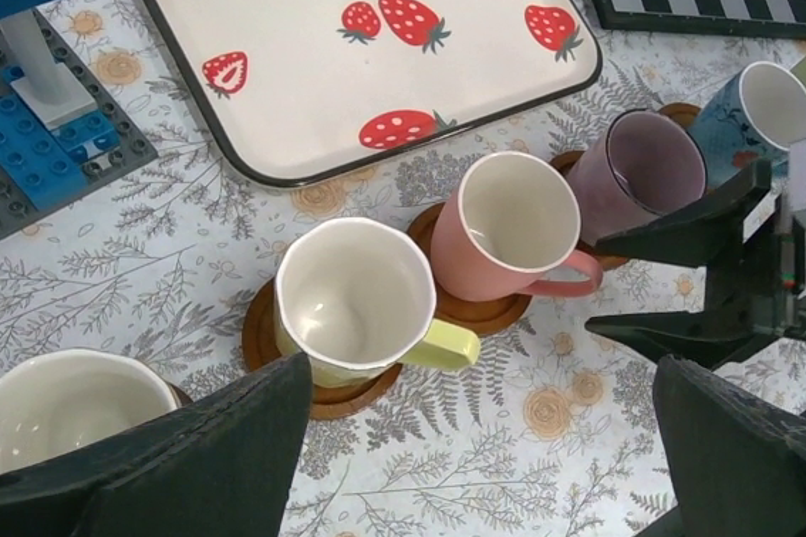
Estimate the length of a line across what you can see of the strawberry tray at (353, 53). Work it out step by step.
Real size ~ 35.7 cm
Edges: (181, 68), (600, 68)
Size in pixels = 600 - 181 = 419 px
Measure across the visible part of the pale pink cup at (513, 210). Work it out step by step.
Real size ~ 9.1 cm
Edges: (511, 152), (517, 294)
Size in pixels = sqrt((517 - 511)**2 + (294 - 152)**2) = 142 px
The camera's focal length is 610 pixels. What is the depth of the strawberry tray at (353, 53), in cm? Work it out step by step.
Distance from the camera = focal length * real size / size in pixels = 610 * 35.7 / 419 = 52.0 cm
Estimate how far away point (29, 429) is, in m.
0.276
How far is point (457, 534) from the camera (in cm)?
41.9
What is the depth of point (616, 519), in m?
0.464
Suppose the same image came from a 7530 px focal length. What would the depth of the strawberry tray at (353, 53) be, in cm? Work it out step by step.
Distance from the camera = focal length * real size / size in pixels = 7530 * 35.7 / 419 = 641.6 cm
